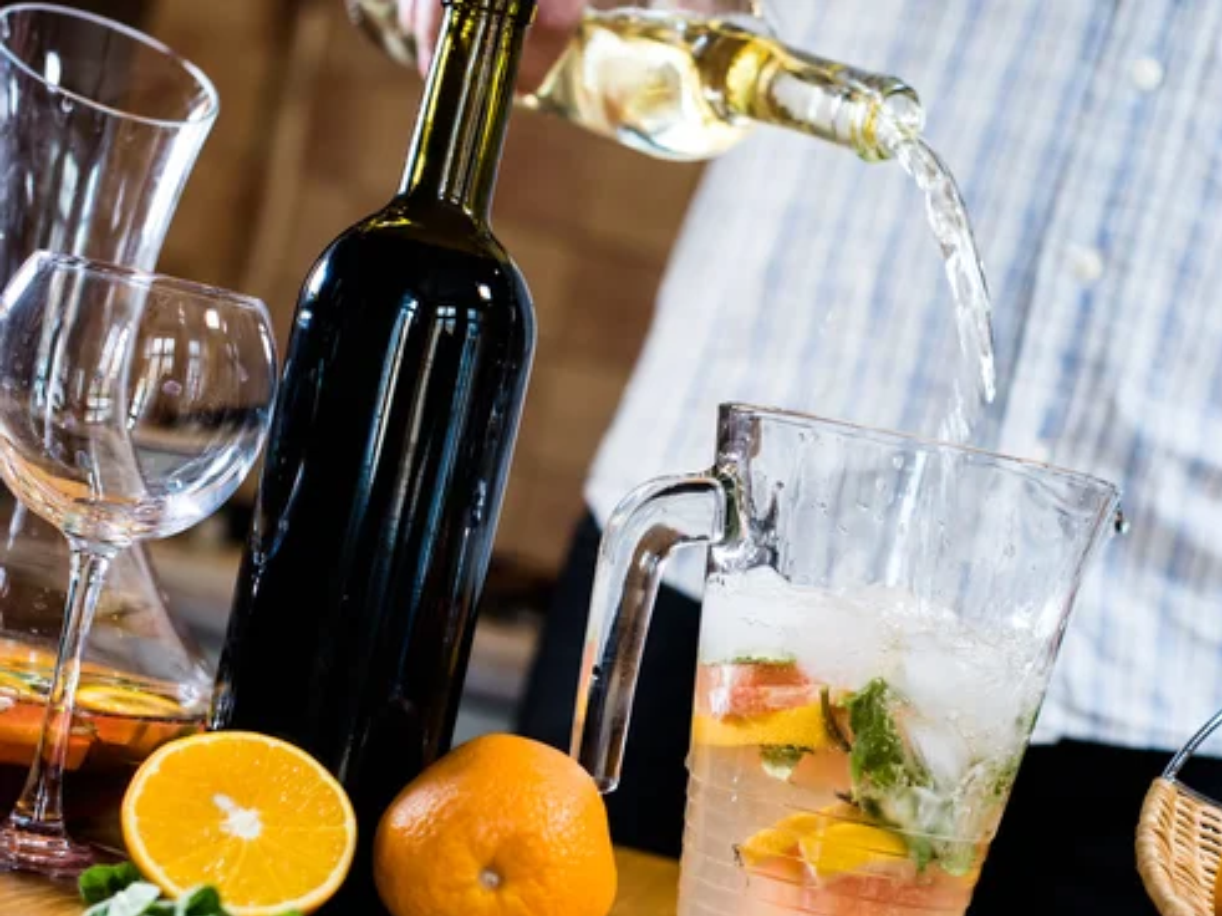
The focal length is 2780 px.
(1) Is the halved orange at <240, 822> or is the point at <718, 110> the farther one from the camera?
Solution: the point at <718, 110>
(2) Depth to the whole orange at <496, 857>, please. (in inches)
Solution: 35.6in
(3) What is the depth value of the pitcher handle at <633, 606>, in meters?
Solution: 0.984m
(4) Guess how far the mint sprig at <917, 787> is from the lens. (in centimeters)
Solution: 92.8cm
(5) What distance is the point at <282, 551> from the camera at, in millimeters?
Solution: 941mm
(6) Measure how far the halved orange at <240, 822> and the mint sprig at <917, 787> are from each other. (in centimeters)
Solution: 22.3cm
